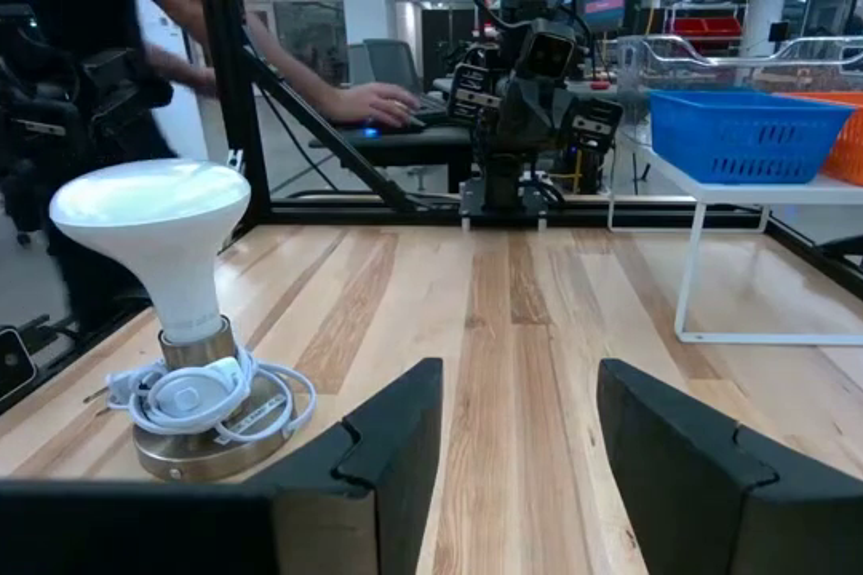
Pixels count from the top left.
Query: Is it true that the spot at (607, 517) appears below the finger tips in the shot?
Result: Yes.
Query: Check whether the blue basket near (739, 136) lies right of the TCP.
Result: Yes.
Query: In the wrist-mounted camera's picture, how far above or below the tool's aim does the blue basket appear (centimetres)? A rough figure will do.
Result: Up by 3 centimetres.
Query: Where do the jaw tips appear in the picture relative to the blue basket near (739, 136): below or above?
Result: Below.
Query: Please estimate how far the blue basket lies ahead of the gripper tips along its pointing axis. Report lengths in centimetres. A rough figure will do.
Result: 30 centimetres.
